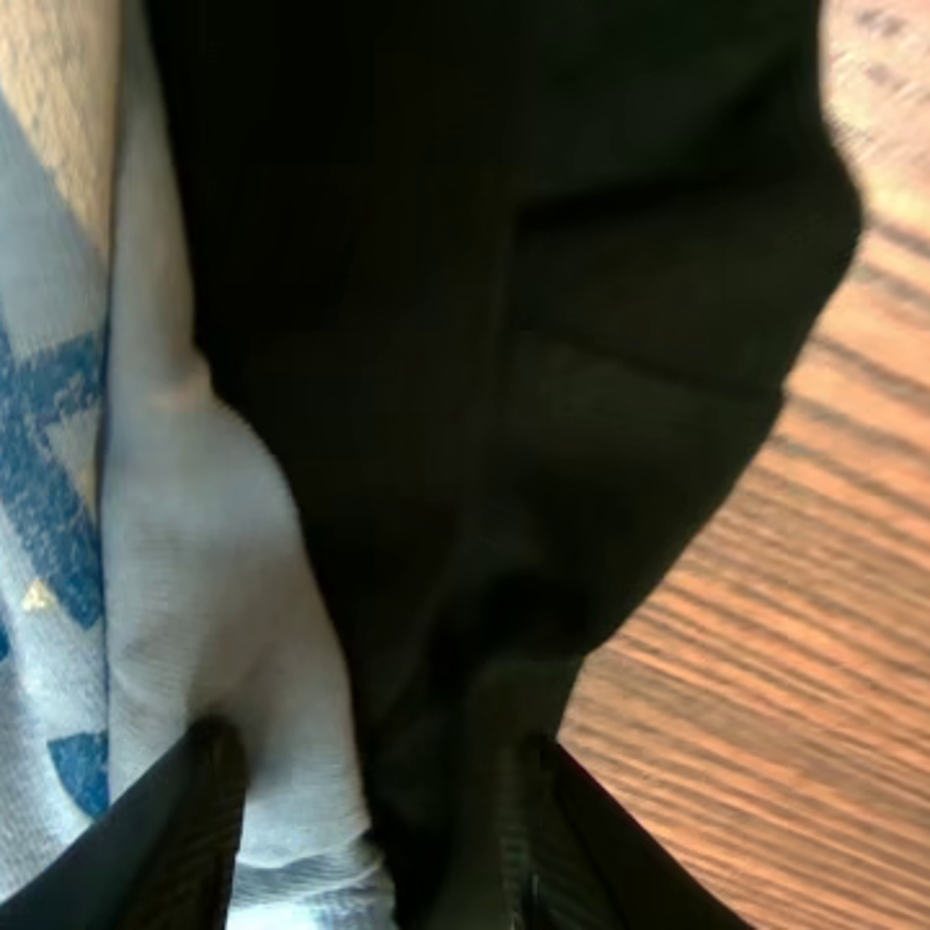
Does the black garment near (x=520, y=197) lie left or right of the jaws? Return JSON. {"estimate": "right"}
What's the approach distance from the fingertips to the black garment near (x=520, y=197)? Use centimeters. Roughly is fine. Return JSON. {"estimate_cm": 2}
